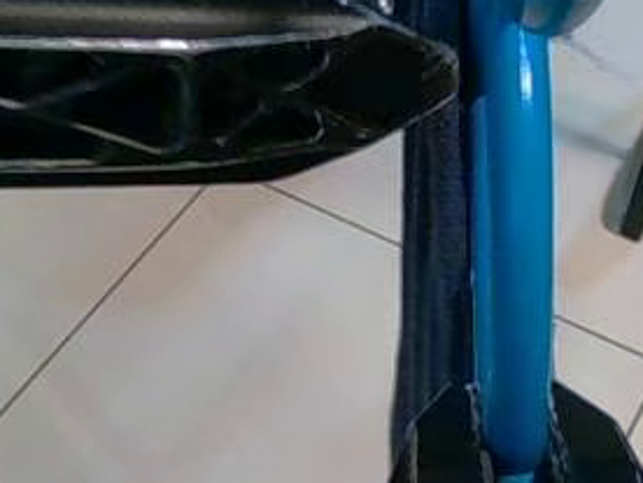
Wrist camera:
Where along the depth axis is the point at x=50, y=136, counting from the camera, in m?
0.104
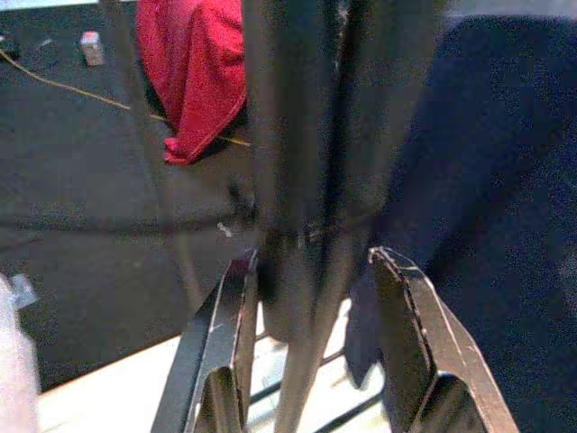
Where along the depth axis is the point at x=270, y=60, counting from the camera, in m?
0.062
